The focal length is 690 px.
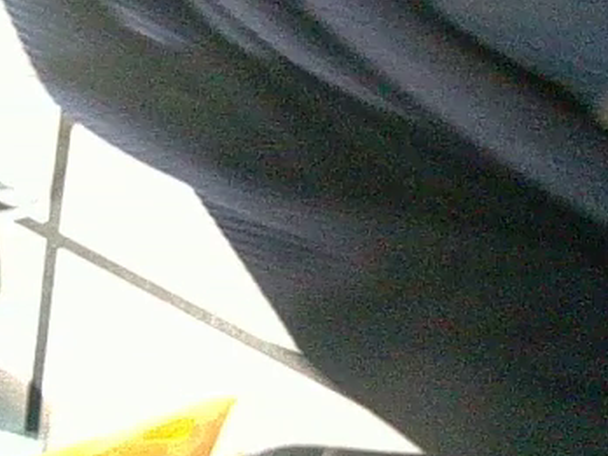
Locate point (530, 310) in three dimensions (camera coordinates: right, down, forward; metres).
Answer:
(0.032, 0.011, 0.096)

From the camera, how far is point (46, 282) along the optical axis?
140 millimetres

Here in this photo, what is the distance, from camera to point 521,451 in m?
0.076

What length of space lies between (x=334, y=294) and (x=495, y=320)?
0.026 metres

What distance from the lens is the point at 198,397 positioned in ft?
0.435

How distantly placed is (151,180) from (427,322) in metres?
0.052

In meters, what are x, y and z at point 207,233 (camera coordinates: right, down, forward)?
(-0.016, 0.001, 0.118)

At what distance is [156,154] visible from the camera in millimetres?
111

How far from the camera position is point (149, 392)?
0.138 metres

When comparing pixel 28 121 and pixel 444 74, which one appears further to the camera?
pixel 28 121

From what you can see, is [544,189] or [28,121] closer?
[544,189]

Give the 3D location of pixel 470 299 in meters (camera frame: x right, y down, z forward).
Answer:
(0.024, 0.010, 0.100)

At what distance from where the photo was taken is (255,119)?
10.4 centimetres

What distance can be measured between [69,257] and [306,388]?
0.173 ft

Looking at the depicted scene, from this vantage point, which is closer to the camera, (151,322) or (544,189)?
(544,189)

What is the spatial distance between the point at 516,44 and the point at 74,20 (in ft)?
0.222

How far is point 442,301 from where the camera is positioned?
102 mm

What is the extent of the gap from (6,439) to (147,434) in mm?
92

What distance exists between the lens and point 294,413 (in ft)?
0.406

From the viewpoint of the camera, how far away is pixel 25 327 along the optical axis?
148 millimetres
